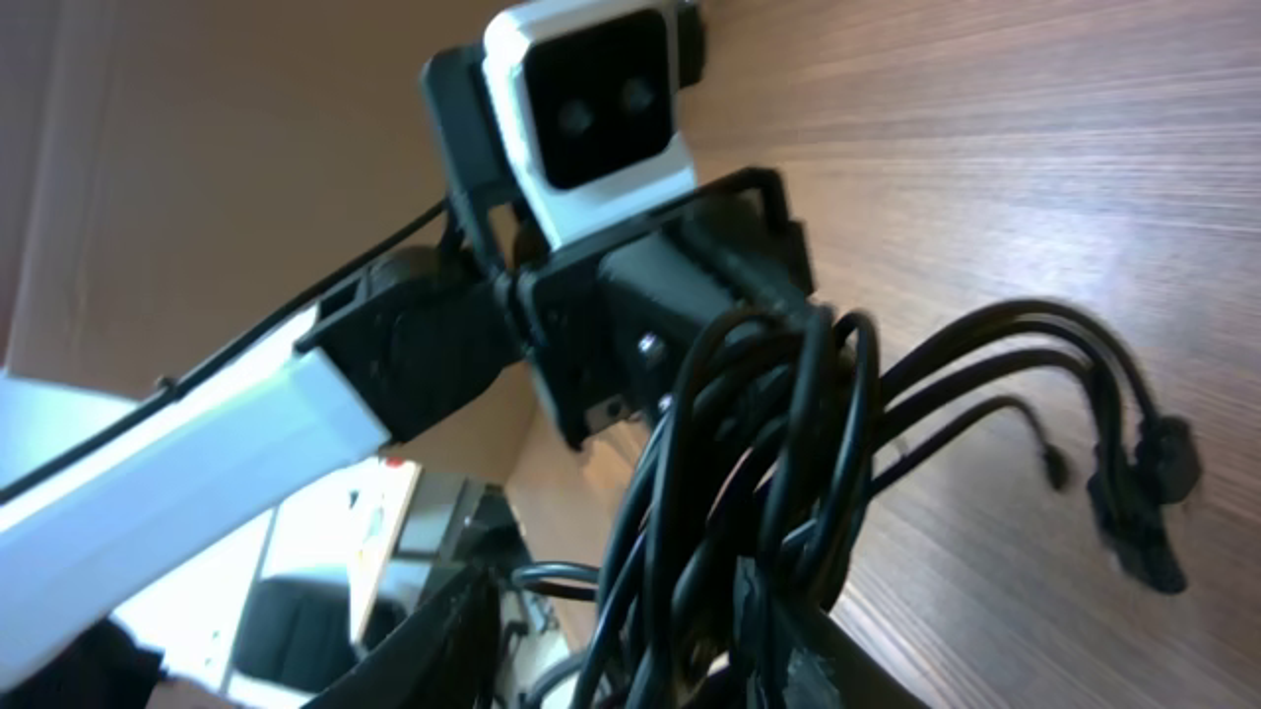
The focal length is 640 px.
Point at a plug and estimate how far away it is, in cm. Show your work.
Location: (1167, 453)
Opposite edges: (1159, 419), (1176, 502)
Apparent span = sqrt((1176 - 1159)^2 + (502 - 419)^2) = 85 px
True span ≈ 3.3 cm
Depth = focal length * true span / apparent span = 640 * 3.3 / 85 = 24.8 cm
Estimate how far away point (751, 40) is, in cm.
65.0
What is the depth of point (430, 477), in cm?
247.7
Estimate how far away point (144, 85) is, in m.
0.674
